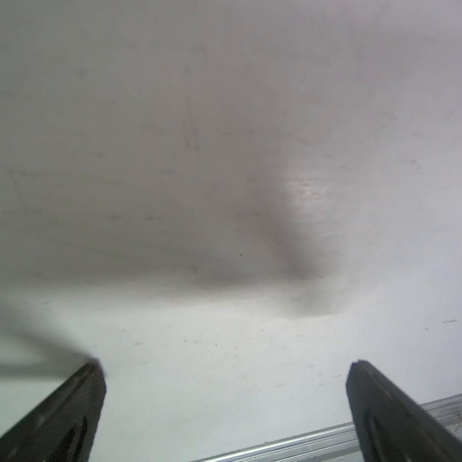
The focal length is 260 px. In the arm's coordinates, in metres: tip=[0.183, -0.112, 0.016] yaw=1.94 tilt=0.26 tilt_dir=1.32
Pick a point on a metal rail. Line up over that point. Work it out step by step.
Metal rail: at (337, 441)
Spot straight below the gripper: (223, 344)
Error right in the picture ≈ 0.099 m
Error up in the picture ≈ -0.179 m
Picture right, in the arm's axes = (cos(yaw), sin(yaw)) = (cos(1.94), sin(1.94)) = (-0.361, 0.933)
Picture up, in the arm's axes = (-sin(yaw), cos(yaw)) = (-0.933, -0.361)
Move = error right × picture right + error up × picture up = 0.099 × (-0.361, 0.933) + (-0.179) × (-0.933, -0.361) = (0.131, 0.157) m
Target = tip + move = (0.183, -0.112) + (0.131, 0.157) = (0.314, 0.045) m
Length of the move = √(0.131² + 0.157²) = 0.204 m
Lined up to begin with (within 0.02 m)? 0.204 ≥ 0.02, so no
